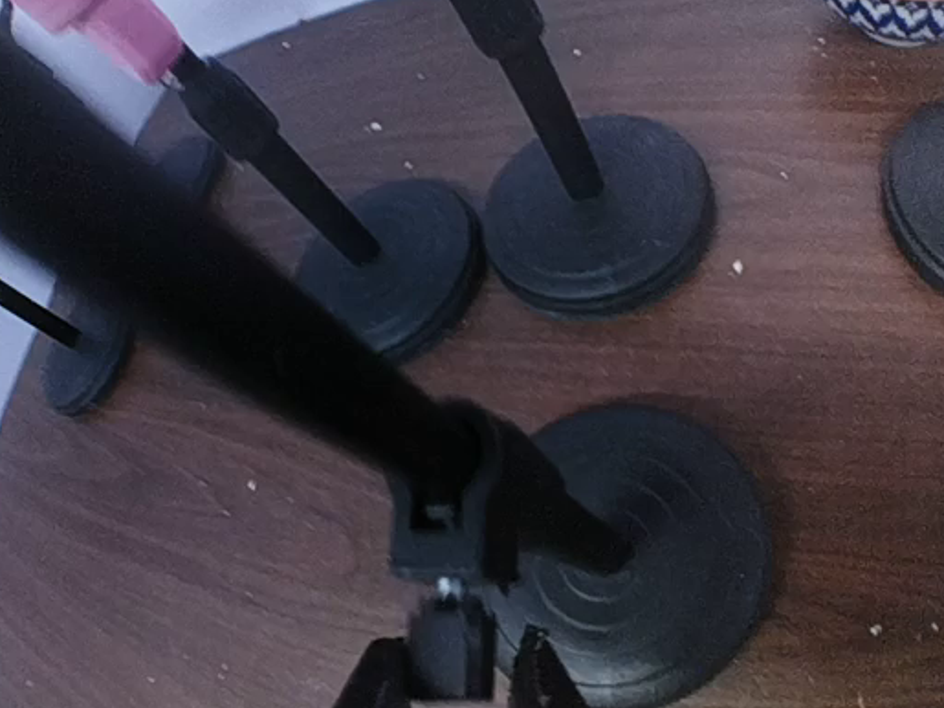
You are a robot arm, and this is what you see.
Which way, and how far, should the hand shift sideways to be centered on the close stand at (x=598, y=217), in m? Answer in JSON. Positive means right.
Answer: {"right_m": 0.060}
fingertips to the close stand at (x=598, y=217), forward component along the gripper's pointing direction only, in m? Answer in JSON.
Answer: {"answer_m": 0.192}
